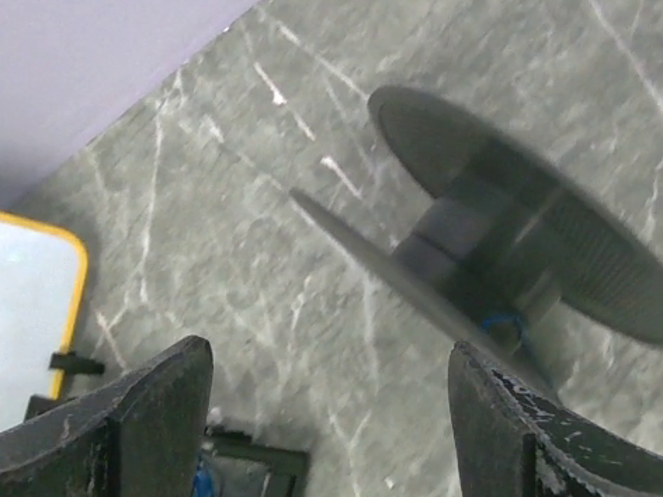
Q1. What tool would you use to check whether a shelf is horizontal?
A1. A spirit level

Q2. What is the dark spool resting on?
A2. The spool is lying on a grey surface.

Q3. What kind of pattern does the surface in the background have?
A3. Marble-like pale veins

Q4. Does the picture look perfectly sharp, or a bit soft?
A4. A bit soft and blurry

Q5. Tell me how far into the scene the spool near <519, 237> sits, measured from the camera. Round it.
A5. 0.29 metres

Q6. What is the direct line distance between the spool near <519, 237> and the surface at <186, 94>? Round it.
A6. 0.34 metres

